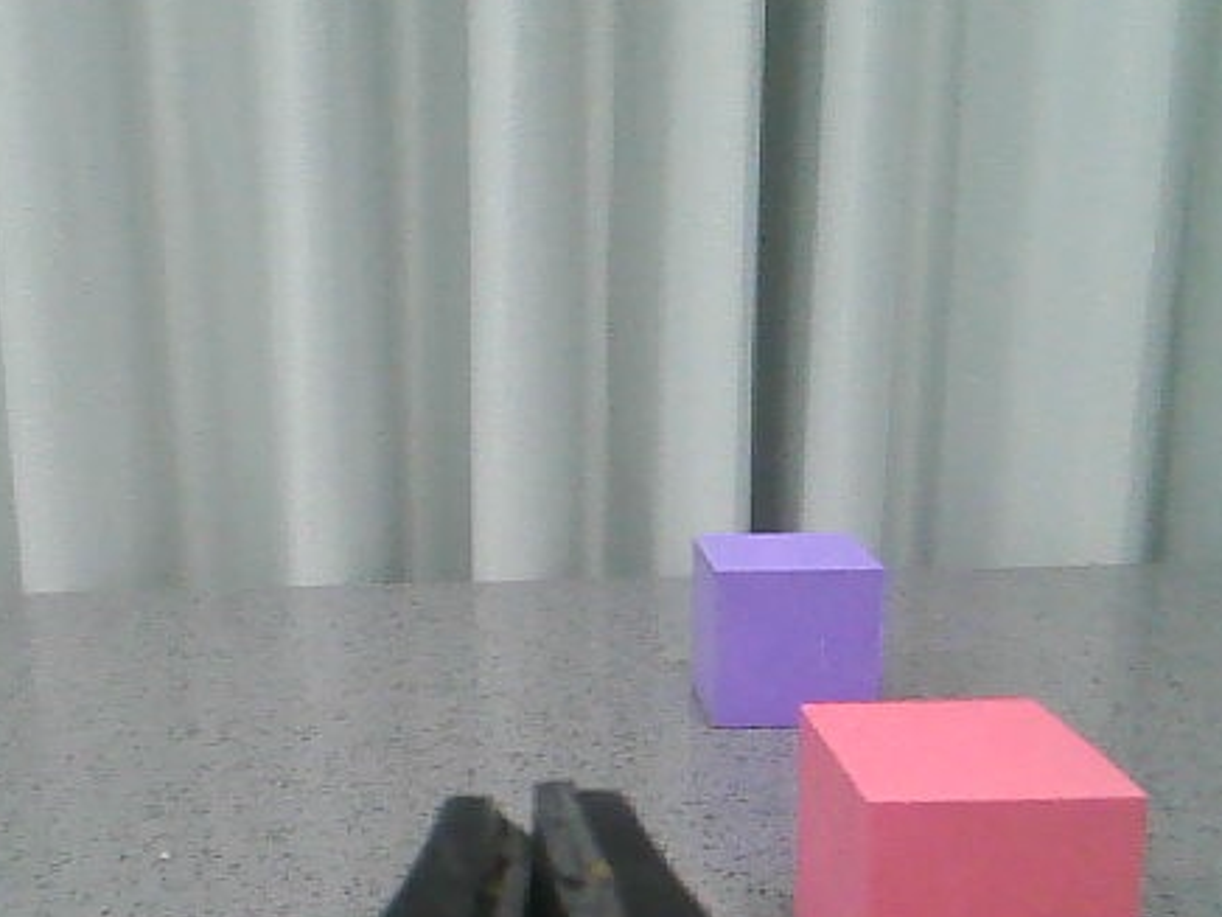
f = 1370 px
object width the purple cube at 788,607: 6.8 centimeters
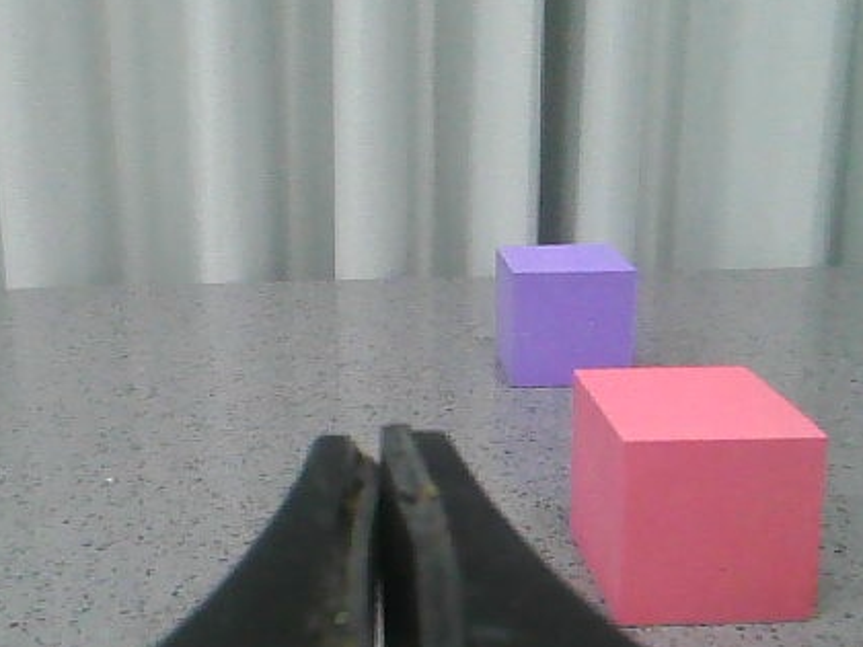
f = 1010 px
object width the pinkish-red block at 695,461: 8.2 centimeters
